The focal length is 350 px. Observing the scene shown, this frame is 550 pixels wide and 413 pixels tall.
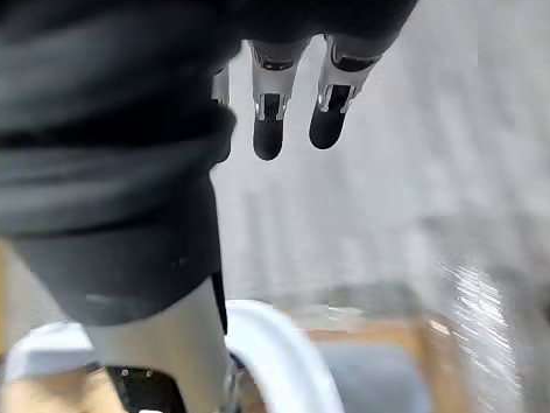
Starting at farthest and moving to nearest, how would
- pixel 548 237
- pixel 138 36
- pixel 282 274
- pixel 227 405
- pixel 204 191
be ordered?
pixel 282 274, pixel 548 237, pixel 227 405, pixel 204 191, pixel 138 36

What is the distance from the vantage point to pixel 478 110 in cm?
53.0

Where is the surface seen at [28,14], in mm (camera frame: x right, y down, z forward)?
(-29, -23, 39)

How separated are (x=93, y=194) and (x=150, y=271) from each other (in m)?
0.019

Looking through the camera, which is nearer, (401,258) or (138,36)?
(138,36)

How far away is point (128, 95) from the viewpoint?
4.9 cm

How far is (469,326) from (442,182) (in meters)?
0.204

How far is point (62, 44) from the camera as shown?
42 mm

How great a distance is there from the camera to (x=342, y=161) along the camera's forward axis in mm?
643

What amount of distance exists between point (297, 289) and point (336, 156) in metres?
0.259

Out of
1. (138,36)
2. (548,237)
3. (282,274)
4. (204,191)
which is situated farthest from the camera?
(282,274)

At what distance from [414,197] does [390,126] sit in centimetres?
12.5

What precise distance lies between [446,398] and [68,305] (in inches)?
21.39

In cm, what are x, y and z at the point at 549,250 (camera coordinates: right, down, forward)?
(34.0, 5.5, 46.7)

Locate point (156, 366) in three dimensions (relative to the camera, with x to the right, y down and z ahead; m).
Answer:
(-0.027, 0.036, 0.077)

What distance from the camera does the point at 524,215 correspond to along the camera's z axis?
486 mm

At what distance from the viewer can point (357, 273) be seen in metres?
0.606

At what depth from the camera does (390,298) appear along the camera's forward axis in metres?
0.570

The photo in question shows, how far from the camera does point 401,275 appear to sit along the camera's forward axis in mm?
564

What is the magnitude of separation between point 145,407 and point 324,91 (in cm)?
12.8

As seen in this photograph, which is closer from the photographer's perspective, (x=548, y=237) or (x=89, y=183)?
(x=89, y=183)

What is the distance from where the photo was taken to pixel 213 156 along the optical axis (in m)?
0.067

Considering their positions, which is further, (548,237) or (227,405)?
(548,237)
